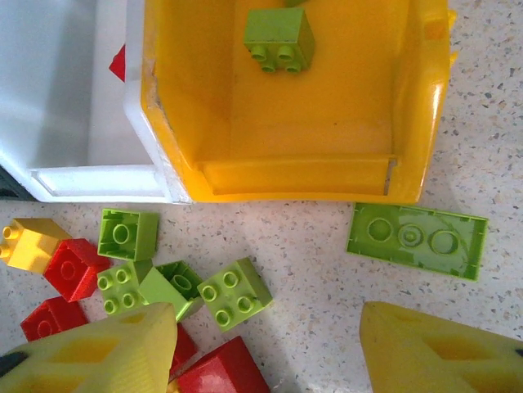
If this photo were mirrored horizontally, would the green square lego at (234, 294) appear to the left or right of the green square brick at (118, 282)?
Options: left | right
left
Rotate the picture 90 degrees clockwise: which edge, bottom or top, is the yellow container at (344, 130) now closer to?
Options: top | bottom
bottom
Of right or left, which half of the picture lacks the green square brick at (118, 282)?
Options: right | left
right
